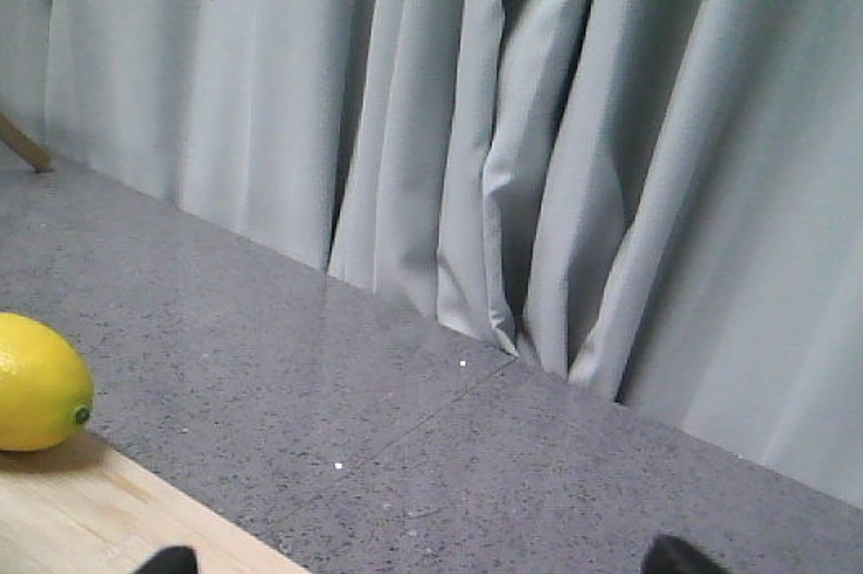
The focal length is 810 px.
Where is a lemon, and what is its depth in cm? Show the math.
Pixel: (27, 388)
Opposite edges: (0, 313), (34, 449)
Size in the image = sqrt((34 - 0)^2 + (449 - 313)^2) = 140 px
Physical size: about 6.8 cm
Distance from the camera = focal length * physical size / size in the image = 810 * 6.8 / 140 = 39.3 cm
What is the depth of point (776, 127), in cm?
54.4
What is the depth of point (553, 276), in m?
0.606
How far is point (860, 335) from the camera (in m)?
0.523
